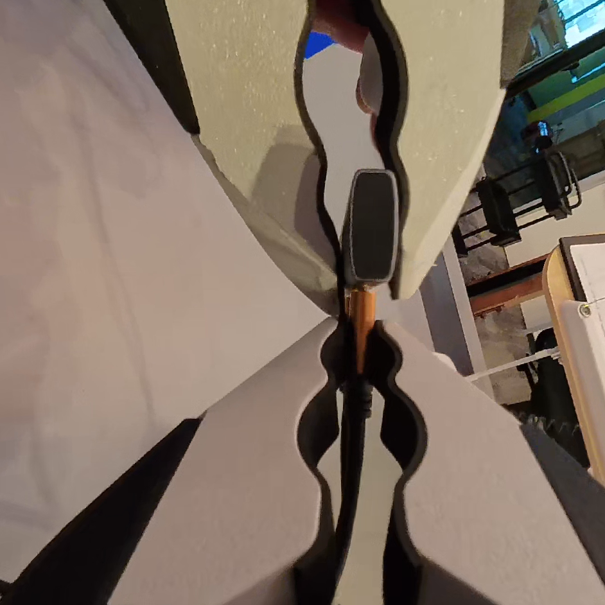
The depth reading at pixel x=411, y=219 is 125 millimetres.
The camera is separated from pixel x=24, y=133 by 278 millimetres.
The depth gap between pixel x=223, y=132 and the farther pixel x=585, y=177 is 4231 millimetres.
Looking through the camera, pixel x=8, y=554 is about 198 millimetres away.
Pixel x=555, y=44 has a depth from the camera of 4368 millimetres.
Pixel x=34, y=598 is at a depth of 64 millimetres.
